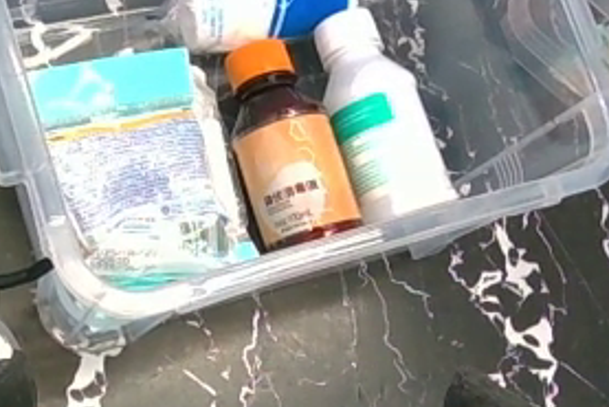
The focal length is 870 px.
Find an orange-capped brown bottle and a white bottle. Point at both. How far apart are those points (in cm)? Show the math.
Orange-capped brown bottle: pixel (286, 146), depth ≈ 36.4 cm
White bottle: pixel (388, 146), depth ≈ 37.8 cm
Difference in the image plane ≈ 4.5 cm
Depth difference = 37.8 - 36.4 = 1.4 cm
Straight-line distance = √(difference in the image plane² + depth difference²) = √(4.5² + 1.4²) = 4.7 cm
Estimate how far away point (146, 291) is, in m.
0.255
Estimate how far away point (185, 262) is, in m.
0.346
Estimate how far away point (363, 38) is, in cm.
39.5
